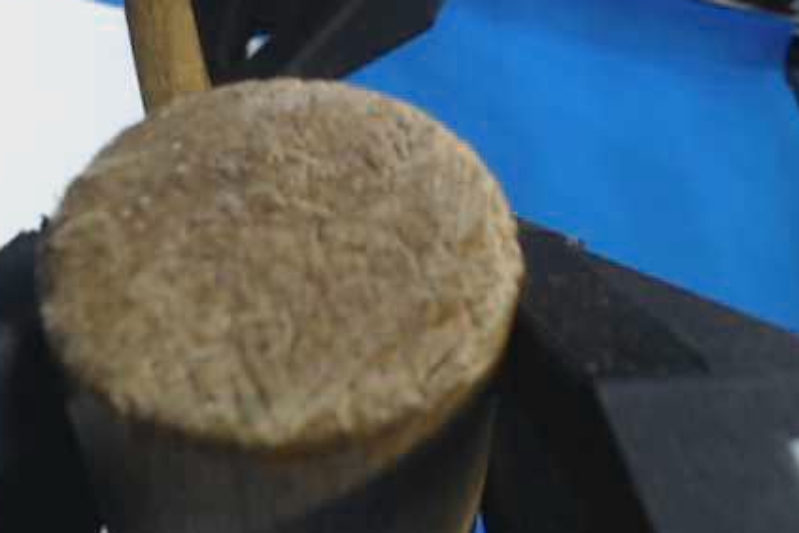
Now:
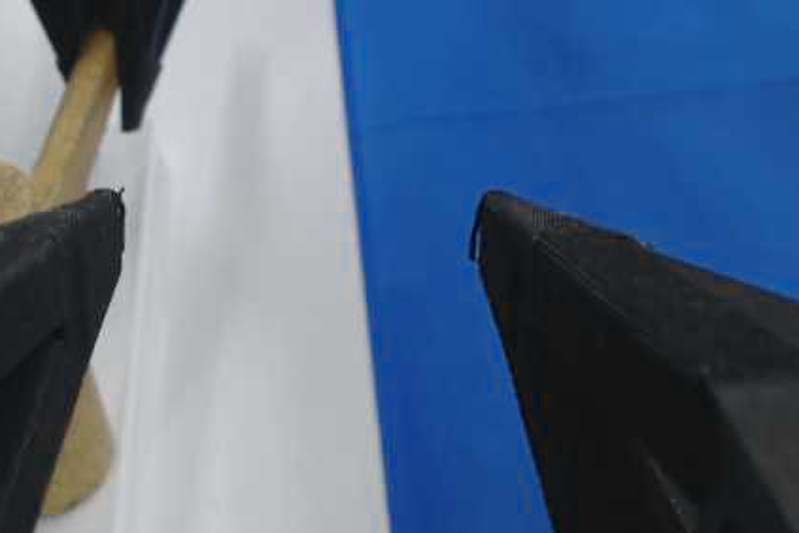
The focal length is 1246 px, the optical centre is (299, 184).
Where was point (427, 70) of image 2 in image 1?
hidden
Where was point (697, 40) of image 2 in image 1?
hidden
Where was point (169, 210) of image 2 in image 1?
hidden
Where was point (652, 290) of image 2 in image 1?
on the gripper
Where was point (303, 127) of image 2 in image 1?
hidden
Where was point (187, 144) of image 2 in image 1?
hidden
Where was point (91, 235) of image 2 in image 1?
on the gripper
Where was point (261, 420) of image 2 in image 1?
out of view
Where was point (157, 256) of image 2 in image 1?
out of view
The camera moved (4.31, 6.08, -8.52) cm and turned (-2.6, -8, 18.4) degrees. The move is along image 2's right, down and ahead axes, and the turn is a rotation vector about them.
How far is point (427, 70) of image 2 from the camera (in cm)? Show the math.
Match in image 1: hidden, so can't triangulate
Depth ≈ 56.2 cm
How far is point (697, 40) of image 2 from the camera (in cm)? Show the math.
Match in image 1: hidden, so can't triangulate
Depth ≈ 55.8 cm
